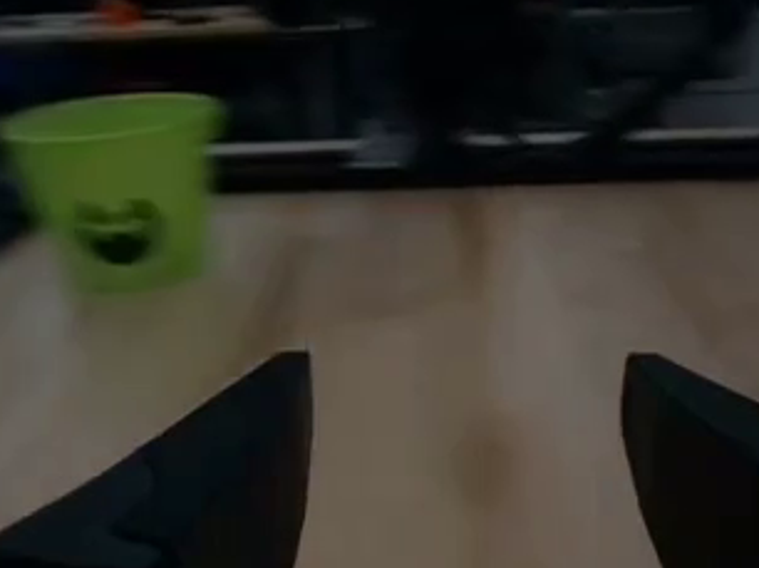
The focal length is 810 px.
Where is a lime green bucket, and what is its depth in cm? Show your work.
Position in the image: (110, 150)
Endpoints: (28, 192), (209, 192)
Size in pixels = 209 - 28 = 181 px
Real size ≈ 12.4 cm
Distance from the camera = focal length × real size / size in pixels = 810 × 12.4 / 181 = 55.5 cm
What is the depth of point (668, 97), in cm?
74.7
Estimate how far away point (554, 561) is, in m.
0.32
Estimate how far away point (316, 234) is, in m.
0.67
